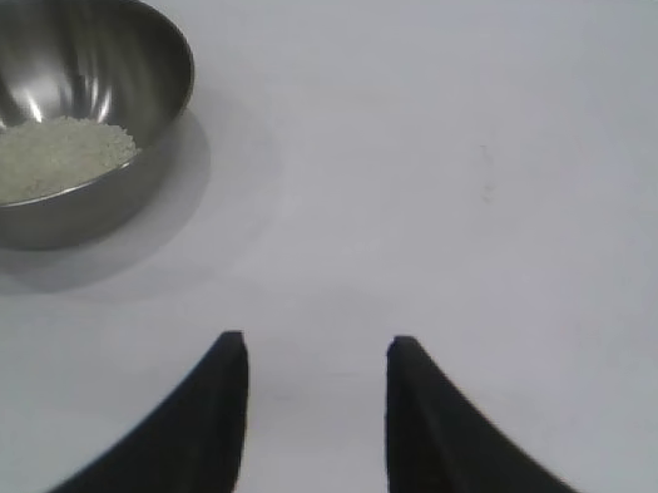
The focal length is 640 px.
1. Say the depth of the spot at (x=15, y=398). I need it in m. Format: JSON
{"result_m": 0.314}
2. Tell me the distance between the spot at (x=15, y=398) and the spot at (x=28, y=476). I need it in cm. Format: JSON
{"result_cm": 4.0}
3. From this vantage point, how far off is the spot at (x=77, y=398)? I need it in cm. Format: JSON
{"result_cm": 31.4}
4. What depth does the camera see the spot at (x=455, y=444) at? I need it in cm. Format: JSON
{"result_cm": 8.5}
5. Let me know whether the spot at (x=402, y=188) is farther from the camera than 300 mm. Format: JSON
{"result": true}
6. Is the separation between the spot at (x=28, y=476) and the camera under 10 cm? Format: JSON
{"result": false}
